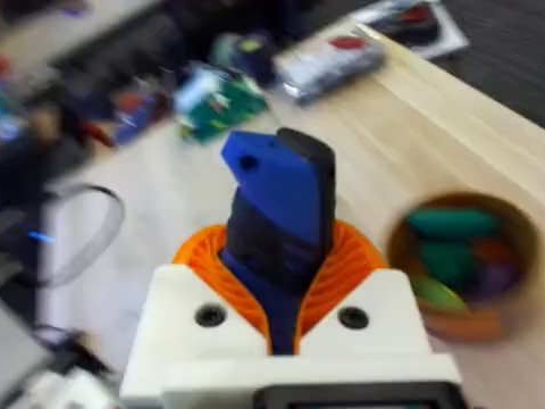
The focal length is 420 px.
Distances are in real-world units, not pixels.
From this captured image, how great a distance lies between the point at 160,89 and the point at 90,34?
3.611ft

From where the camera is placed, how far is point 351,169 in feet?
2.073

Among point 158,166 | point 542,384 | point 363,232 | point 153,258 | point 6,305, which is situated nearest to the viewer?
point 6,305

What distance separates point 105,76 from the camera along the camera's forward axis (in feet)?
8.608

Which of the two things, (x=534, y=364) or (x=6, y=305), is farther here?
(x=534, y=364)

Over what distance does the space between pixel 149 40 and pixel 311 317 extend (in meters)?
3.165

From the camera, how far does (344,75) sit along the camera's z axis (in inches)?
29.84

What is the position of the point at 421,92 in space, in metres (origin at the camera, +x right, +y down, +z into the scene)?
(0.243, -0.182, 0.675)

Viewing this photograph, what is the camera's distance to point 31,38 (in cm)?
232.6

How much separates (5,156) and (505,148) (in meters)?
1.430

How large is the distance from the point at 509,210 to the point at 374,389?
36.8 cm

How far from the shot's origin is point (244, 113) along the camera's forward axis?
824mm

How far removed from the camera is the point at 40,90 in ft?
4.965

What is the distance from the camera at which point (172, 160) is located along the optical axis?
81.7 cm

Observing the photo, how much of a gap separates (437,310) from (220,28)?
7.938 ft

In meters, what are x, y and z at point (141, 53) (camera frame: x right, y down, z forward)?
(-0.890, -1.022, 2.796)

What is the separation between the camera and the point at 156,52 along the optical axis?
273.5cm

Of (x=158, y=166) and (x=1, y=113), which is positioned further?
(x=1, y=113)

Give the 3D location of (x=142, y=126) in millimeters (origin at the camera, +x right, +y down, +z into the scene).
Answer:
(-342, -205, 1087)

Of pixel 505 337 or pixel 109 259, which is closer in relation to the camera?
pixel 505 337

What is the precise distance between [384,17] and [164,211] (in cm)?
89.2

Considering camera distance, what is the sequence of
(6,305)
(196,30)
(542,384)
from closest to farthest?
(6,305)
(542,384)
(196,30)

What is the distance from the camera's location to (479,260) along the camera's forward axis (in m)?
0.438
